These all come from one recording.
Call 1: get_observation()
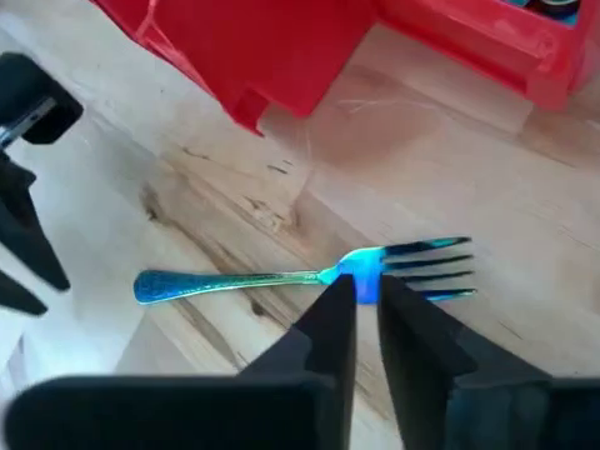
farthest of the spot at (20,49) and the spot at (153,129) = spot at (20,49)
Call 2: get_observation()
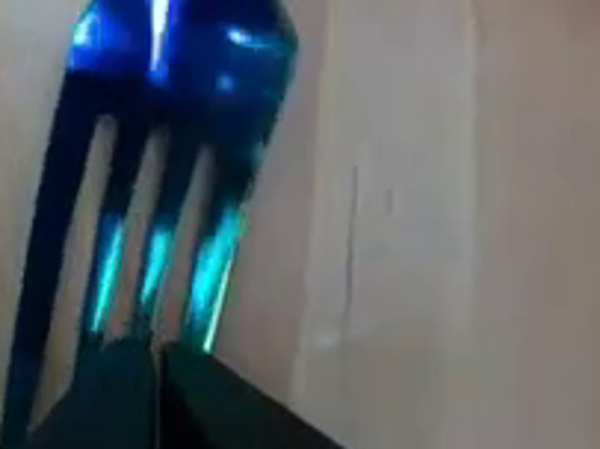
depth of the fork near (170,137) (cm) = 11.3
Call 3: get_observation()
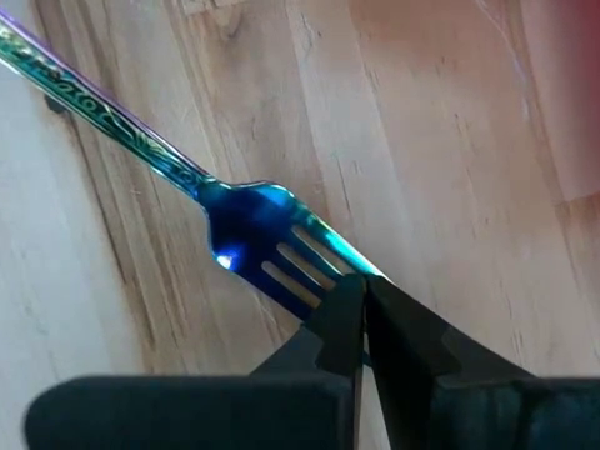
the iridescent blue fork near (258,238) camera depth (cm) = 11.1
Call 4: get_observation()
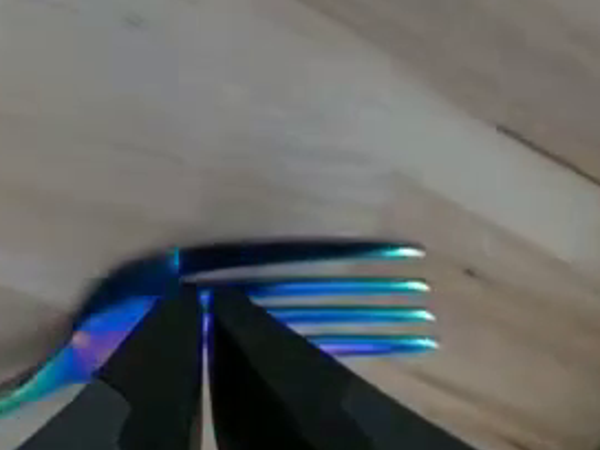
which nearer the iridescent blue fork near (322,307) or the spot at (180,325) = spot at (180,325)
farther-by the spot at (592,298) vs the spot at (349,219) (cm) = 3.1
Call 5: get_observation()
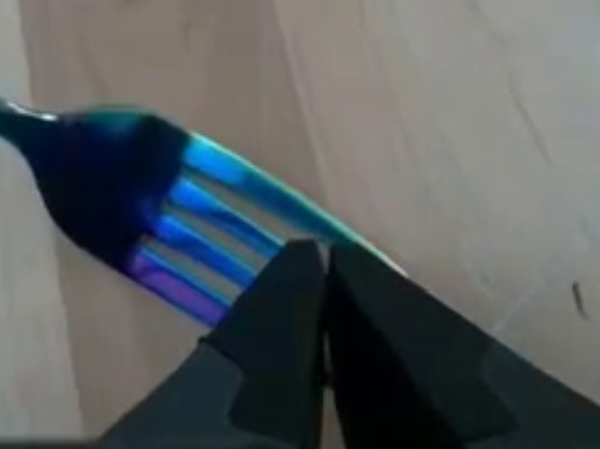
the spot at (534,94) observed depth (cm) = 11.4
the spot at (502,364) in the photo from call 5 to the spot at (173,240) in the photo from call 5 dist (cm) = 6.1
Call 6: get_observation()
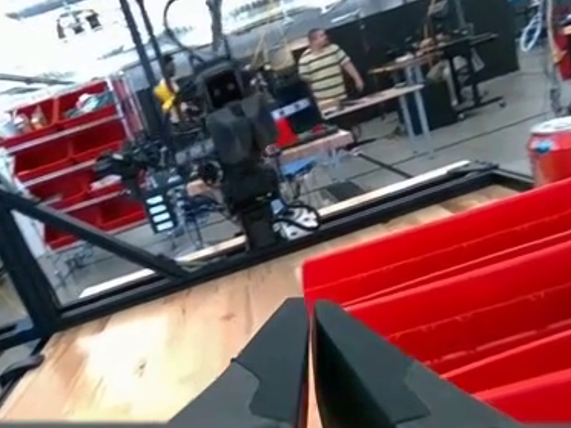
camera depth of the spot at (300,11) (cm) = 474.2
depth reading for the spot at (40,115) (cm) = 459.7
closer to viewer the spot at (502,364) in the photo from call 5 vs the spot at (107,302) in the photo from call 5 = spot at (502,364) in the photo from call 5
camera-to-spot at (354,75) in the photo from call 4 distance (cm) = 11.5
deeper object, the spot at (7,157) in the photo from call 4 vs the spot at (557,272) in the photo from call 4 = spot at (557,272) in the photo from call 4
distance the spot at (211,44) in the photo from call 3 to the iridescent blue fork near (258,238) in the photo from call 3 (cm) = 5.4
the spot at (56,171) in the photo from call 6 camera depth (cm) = 480.8
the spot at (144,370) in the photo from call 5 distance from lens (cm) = 12.0
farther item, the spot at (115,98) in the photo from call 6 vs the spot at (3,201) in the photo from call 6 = spot at (115,98) in the photo from call 6
